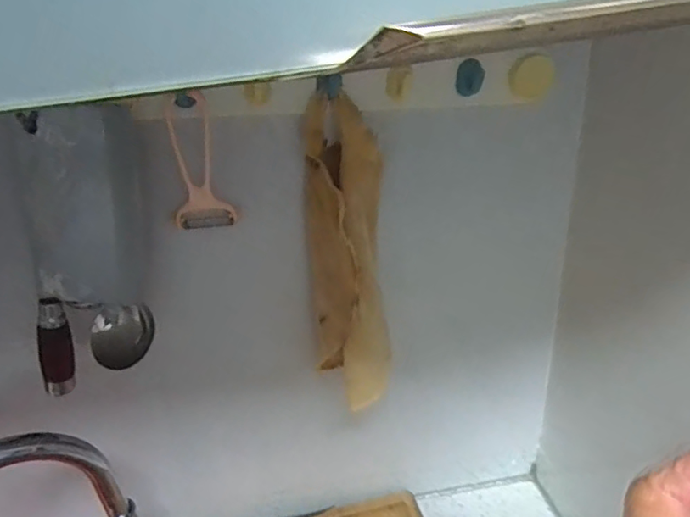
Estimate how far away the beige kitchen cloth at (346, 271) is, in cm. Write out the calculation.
Endpoints: (340, 91), (352, 411)
Physical size ≈ 31.2 cm
Size in pixels = √((352 − 340)² + (411 − 91)²) = 320 px
Focal length ≈ 530 px
Depth = focal length × physical size / size in pixels = 530 × 31.2 / 320 = 51.7 cm
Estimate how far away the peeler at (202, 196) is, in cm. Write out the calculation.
Endpoints: (193, 90), (207, 227)
Physical size ≈ 12.9 cm
Size in pixels = √((207 − 193)² + (227 − 90)²) = 138 px
Depth = focal length × physical size / size in pixels = 530 × 12.9 / 138 = 49.5 cm
